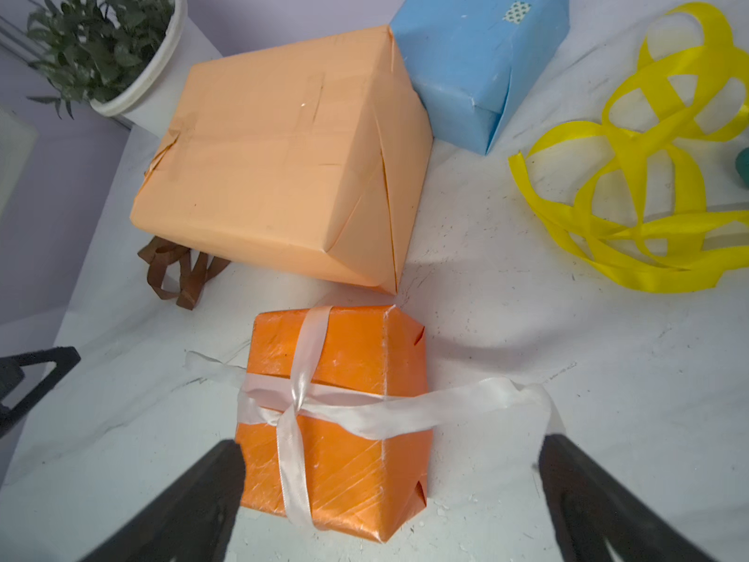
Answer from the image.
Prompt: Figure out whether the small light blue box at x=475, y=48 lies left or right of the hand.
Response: Right

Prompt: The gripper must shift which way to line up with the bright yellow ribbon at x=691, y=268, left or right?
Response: Right

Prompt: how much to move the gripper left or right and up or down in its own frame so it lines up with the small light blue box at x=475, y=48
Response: 7.0 cm right and 12.8 cm up

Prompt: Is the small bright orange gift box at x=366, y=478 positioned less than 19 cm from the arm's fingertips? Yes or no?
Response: Yes

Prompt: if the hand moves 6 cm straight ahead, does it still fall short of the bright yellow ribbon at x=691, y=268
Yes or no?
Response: Yes

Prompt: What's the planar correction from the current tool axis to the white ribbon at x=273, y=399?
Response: 8.7 cm left and 9.4 cm down

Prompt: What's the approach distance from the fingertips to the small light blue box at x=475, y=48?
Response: Approx. 24.6 cm

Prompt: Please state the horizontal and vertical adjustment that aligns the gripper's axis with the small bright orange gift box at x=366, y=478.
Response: 1.4 cm left and 10.3 cm down

